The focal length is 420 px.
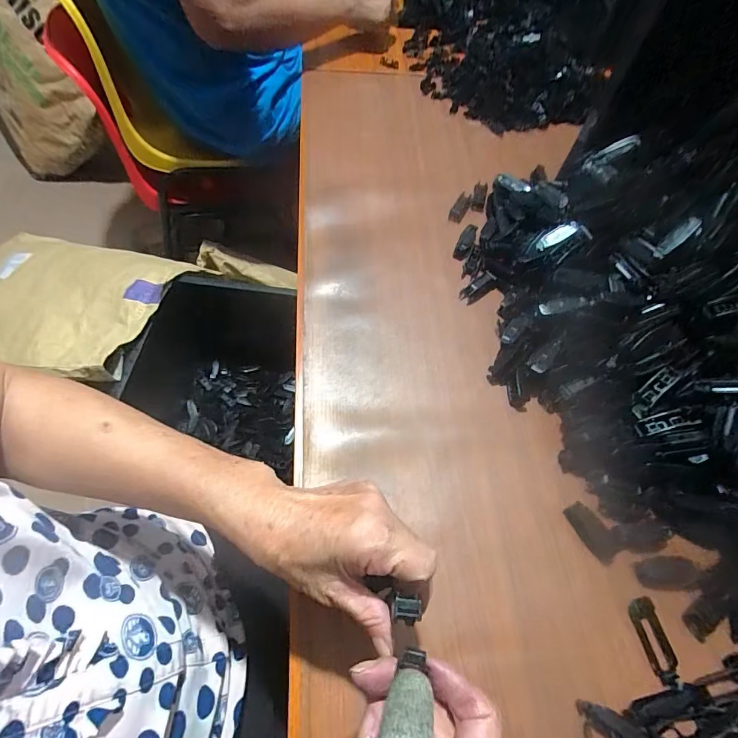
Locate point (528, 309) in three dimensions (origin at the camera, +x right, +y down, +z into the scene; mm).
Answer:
(174, -65, 455)

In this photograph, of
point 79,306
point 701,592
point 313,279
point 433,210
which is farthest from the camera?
point 79,306

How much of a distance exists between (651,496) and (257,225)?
0.948 meters

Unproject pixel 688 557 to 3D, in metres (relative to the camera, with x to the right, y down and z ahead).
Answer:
(0.279, 0.165, 0.366)

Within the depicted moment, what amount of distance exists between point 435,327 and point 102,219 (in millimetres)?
1653

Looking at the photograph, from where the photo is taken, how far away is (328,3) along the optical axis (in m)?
0.721

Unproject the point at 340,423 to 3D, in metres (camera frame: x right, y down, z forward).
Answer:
(-0.028, 0.053, 0.409)

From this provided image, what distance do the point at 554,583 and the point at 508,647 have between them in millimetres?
66

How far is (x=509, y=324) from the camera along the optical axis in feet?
1.479

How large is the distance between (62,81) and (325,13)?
2.893 feet

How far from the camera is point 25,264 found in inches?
40.36

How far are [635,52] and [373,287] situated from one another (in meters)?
0.385

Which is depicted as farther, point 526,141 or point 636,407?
point 526,141

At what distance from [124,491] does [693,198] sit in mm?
590

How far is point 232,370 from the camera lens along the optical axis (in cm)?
105.5

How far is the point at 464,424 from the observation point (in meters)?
0.424

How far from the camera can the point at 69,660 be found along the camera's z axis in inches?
9.56

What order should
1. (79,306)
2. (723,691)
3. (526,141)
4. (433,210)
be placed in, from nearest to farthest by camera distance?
(723,691)
(433,210)
(526,141)
(79,306)

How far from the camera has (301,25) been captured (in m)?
0.666

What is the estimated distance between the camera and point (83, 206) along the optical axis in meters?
1.607

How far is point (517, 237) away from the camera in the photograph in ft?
1.726

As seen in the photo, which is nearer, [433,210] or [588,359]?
[588,359]

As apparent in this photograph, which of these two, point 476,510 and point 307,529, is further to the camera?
point 476,510
